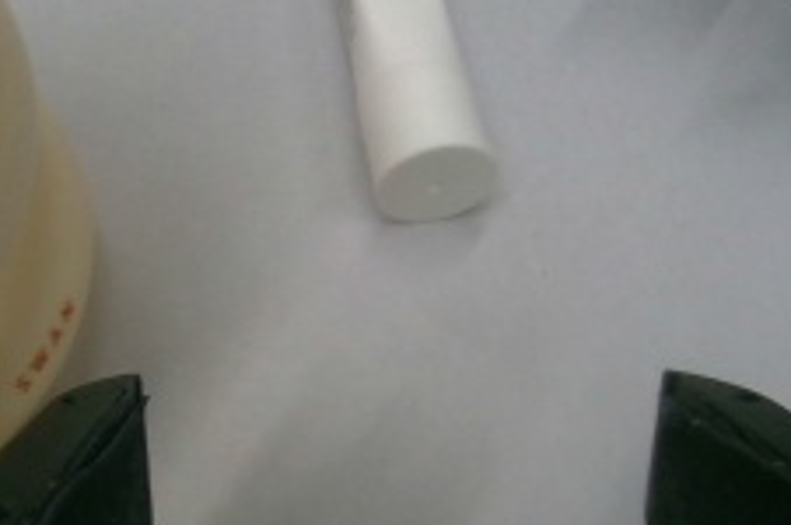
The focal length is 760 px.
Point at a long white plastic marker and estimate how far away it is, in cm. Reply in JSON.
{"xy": [432, 162], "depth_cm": 14.5}
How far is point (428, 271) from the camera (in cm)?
15.7
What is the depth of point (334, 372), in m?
0.149
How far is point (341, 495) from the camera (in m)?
0.140
